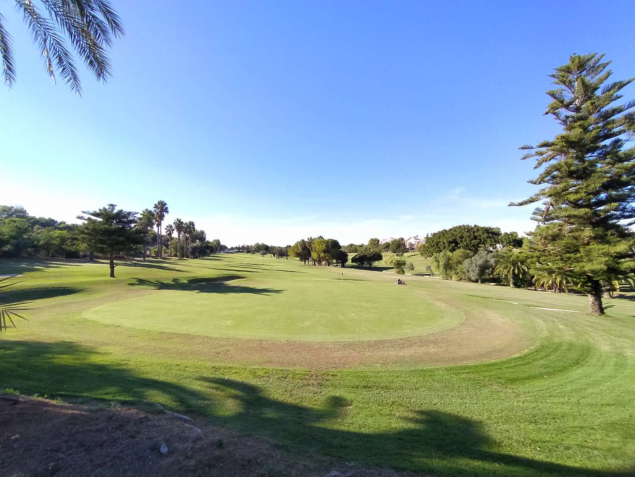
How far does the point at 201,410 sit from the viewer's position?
4992 mm

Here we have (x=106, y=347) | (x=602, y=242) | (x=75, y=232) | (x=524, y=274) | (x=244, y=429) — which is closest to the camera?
(x=244, y=429)

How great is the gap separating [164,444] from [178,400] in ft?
6.21

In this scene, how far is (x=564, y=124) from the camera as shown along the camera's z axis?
49.5 ft

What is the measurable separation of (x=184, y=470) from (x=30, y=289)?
26.4 meters

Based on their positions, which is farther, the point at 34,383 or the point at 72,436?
the point at 34,383

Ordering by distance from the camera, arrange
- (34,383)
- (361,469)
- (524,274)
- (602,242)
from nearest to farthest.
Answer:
(361,469) < (34,383) < (602,242) < (524,274)

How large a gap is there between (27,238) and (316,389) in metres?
71.9

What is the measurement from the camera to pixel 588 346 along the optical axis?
32.3 feet

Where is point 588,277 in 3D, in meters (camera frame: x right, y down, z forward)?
(14.60, 2.10, 14.61)

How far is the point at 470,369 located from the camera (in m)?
7.82

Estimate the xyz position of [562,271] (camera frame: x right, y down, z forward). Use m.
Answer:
(13.64, 1.86, 15.09)

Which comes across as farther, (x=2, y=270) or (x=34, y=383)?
(x=2, y=270)

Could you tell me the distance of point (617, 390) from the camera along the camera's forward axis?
6.56 metres

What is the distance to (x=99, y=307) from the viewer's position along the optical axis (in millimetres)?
16625

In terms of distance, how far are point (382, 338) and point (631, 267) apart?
13.7 m

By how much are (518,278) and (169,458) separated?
59.3 m

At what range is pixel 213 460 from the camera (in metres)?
3.33

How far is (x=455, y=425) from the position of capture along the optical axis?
16.2 ft

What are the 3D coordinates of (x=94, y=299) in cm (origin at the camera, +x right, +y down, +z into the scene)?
(-1620, 445, 1966)

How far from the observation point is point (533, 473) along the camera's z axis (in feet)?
12.2

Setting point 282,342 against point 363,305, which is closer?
point 282,342

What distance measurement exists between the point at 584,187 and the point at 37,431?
20.9 m
